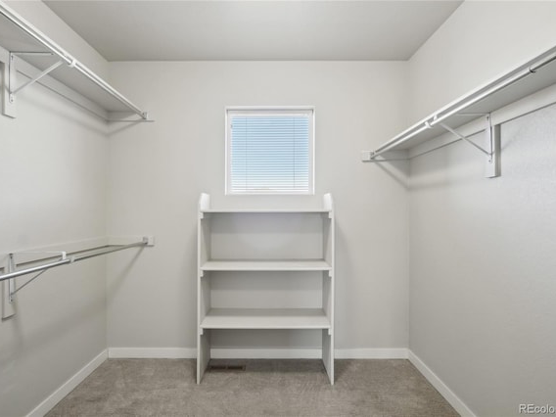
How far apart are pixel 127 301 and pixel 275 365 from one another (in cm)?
128

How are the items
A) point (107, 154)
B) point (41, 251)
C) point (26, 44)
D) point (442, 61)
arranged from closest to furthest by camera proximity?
1. point (26, 44)
2. point (41, 251)
3. point (442, 61)
4. point (107, 154)

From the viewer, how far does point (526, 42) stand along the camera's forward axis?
1.55 m

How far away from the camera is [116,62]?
2.75m

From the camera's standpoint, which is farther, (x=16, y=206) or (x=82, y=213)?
(x=82, y=213)

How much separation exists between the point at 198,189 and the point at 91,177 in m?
0.78

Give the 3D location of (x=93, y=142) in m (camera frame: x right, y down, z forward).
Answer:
(-1.38, -0.49, 2.52)

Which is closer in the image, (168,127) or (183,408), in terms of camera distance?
(183,408)

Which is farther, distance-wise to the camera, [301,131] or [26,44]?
[301,131]

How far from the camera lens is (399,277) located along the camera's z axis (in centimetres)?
279

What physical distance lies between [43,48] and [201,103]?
4.12 ft

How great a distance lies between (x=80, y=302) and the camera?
7.69 feet

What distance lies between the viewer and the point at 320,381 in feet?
7.85

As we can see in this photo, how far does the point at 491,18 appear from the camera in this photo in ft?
5.84

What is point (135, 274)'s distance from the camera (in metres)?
2.73

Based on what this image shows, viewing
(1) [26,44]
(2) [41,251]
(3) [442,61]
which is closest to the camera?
(1) [26,44]

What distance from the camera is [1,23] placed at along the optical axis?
1361 millimetres

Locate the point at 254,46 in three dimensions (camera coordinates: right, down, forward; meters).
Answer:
(-0.17, -1.20, 2.53)

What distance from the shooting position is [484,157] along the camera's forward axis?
5.92 ft

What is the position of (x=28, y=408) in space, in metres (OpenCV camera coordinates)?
(-1.36, 1.09, 1.83)

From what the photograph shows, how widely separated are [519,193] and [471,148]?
1.48ft

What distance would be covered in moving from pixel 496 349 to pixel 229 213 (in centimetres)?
192

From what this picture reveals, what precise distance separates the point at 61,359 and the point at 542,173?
2772 millimetres
